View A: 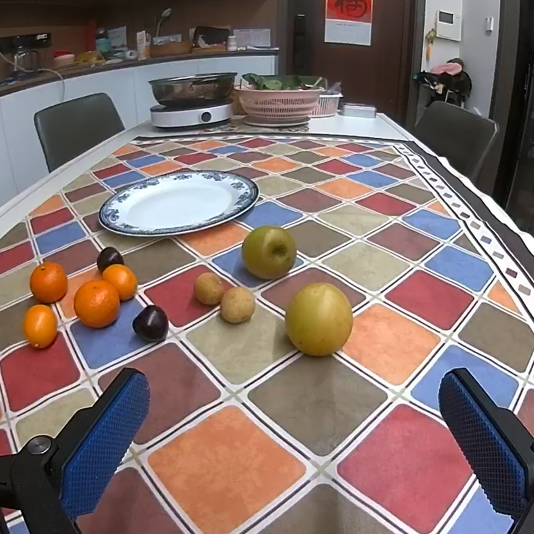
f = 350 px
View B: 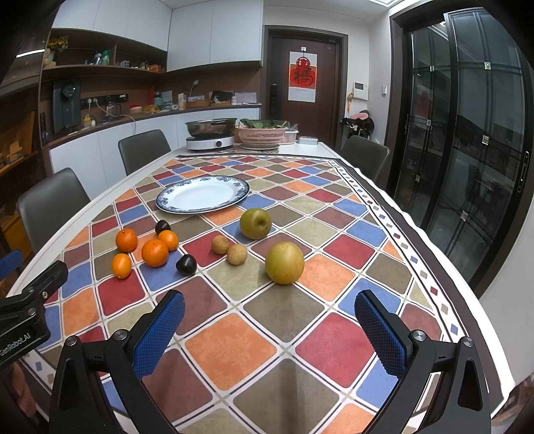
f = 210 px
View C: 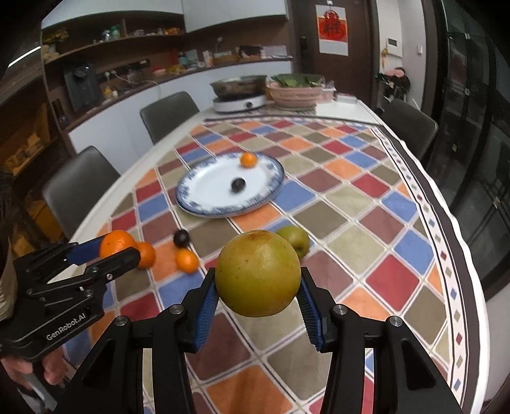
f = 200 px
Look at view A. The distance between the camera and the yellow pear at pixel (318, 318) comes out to 22.5 centimeters.
